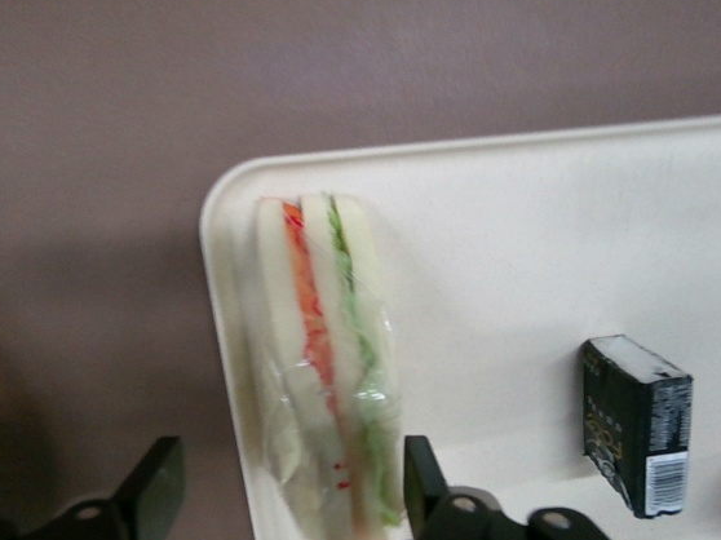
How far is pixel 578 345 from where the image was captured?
273mm

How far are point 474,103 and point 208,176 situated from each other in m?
0.131

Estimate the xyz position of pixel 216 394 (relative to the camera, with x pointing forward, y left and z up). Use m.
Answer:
(0.265, 0.077, -0.067)

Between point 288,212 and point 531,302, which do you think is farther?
point 531,302

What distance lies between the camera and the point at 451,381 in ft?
0.892

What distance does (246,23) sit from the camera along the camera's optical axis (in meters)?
0.225

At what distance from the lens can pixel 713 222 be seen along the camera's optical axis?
263 mm

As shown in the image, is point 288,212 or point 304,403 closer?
point 304,403

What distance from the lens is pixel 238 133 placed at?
0.235 m

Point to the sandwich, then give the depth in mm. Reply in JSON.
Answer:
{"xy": [328, 373], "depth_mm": 182}

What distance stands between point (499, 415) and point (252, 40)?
0.230 meters

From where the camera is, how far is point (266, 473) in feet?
0.901

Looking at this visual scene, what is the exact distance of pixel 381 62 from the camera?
0.233 m

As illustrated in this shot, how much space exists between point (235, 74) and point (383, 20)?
71mm

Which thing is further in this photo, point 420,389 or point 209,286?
point 420,389

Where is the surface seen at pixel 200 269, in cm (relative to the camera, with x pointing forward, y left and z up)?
(24.9, 8.0, 0.0)

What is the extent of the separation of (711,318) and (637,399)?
87mm

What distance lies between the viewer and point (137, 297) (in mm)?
249

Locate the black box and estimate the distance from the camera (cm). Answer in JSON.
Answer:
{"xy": [637, 423], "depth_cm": 23.1}
